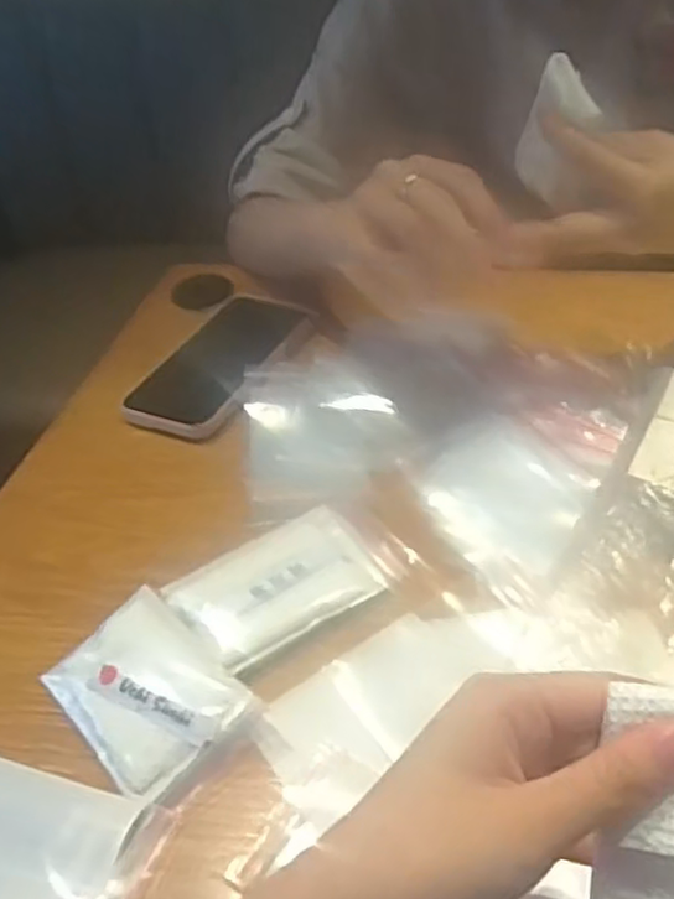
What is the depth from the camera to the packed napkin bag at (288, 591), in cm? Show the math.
Opposite edges: (197, 631), (361, 537)
True size across the view ≈ 9.7 cm
Apparent size = √((361 − 197)² + (631 − 537)²) = 189 px
Focal length ≈ 850 px
Depth = focal length × true size ÷ apparent size = 850 × 9.7 ÷ 189 = 43.6 cm
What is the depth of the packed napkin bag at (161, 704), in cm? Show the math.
Opposite edges: (92, 632), (197, 753)
True size across the view ≈ 7.5 cm
Apparent size = √((197 − 92)² + (753 − 632)²) = 160 px
Depth = focal length × true size ÷ apparent size = 850 × 7.5 ÷ 160 = 39.8 cm
